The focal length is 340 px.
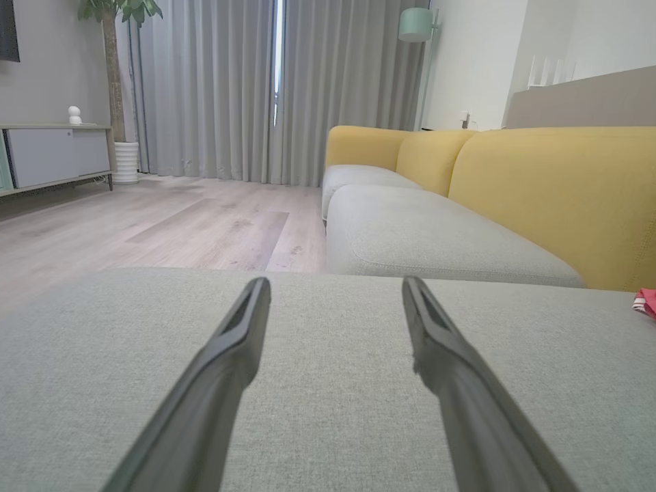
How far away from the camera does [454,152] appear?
5.577 feet

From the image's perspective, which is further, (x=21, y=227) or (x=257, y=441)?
(x=21, y=227)

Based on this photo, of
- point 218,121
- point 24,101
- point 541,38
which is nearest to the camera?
point 541,38

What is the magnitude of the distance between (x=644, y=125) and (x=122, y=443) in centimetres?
144.3

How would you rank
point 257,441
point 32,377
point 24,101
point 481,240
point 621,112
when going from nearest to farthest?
point 257,441, point 32,377, point 481,240, point 621,112, point 24,101

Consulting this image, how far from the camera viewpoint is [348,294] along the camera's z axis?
43.2 centimetres

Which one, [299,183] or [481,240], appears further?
[299,183]

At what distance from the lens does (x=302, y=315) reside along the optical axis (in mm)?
368

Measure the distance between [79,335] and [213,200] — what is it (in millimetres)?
2495

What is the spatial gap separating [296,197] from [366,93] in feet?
4.621

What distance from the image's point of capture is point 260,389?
26.0cm

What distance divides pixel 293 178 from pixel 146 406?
3621 mm

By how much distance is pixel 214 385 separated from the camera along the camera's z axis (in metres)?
0.067

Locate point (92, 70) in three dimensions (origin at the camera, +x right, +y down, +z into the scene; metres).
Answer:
(-1.975, -1.474, 2.811)

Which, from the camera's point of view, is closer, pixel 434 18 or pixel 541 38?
pixel 541 38

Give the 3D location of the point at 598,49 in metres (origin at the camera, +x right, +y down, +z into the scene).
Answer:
(1.249, -0.909, 1.489)

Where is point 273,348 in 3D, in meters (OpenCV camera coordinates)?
(-0.050, 0.096, 0.308)

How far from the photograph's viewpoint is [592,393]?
0.902ft

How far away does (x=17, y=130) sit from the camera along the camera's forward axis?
1.777 m

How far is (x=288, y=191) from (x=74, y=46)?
6.632 ft

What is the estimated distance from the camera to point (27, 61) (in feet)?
7.131

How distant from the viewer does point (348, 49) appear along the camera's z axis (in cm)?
337.0

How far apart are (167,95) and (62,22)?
1092mm
